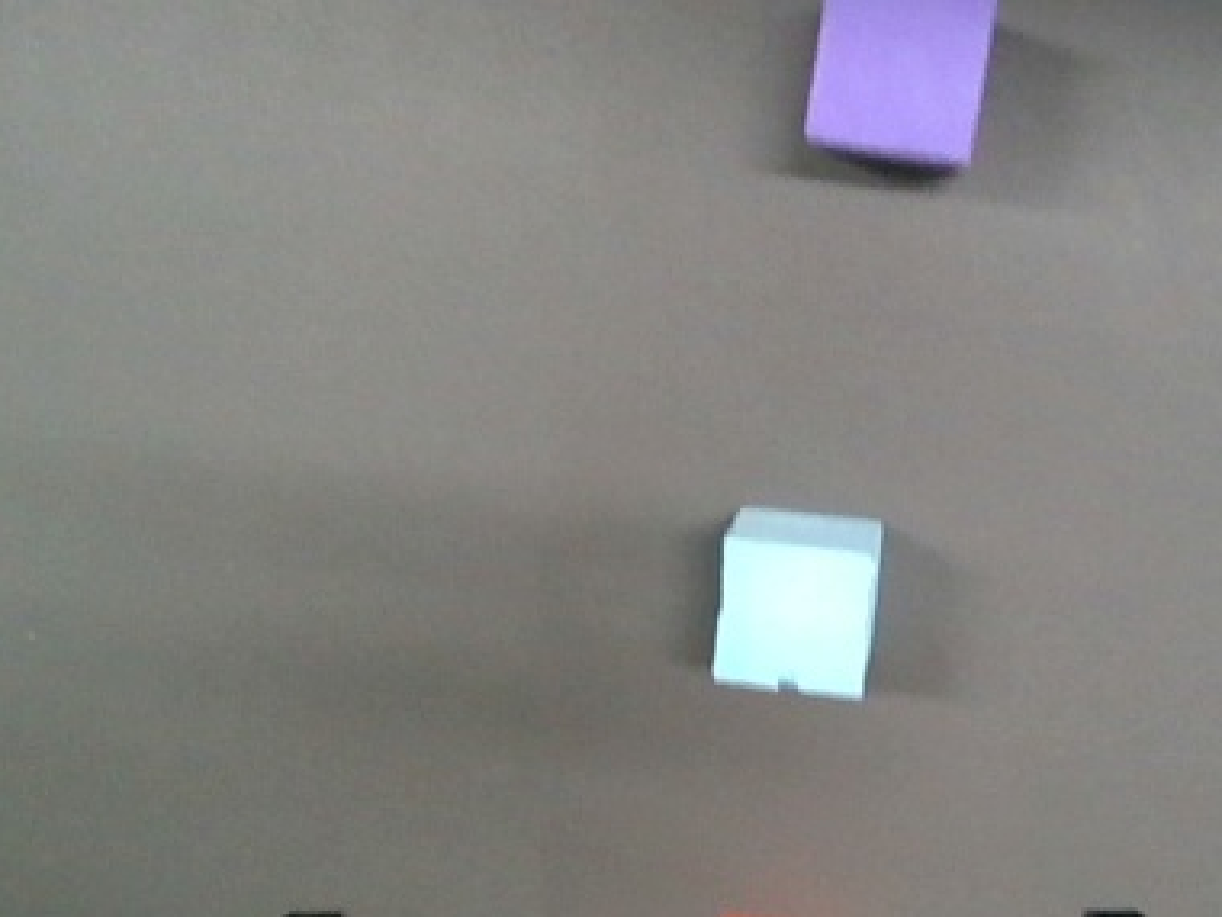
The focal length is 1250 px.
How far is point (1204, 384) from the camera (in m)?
0.51
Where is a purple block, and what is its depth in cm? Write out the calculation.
Position in the image: (905, 46)
Edge pixels: (818, 56), (983, 81)
Size in pixels = √((983 − 818)² + (81 − 56)²) = 167 px
Physical size ≈ 6.0 cm
Depth = focal length × physical size / size in pixels = 1250 × 6.0 / 167 = 44.9 cm
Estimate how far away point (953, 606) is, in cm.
54.2
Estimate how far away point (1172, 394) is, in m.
0.51
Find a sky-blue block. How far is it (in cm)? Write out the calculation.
Position in the image: (799, 616)
Edge pixels: (723, 596), (876, 609)
Size in pixels = √((876 − 723)² + (609 − 596)²) = 154 px
Physical size ≈ 6.0 cm
Depth = focal length × physical size / size in pixels = 1250 × 6.0 / 154 = 48.7 cm
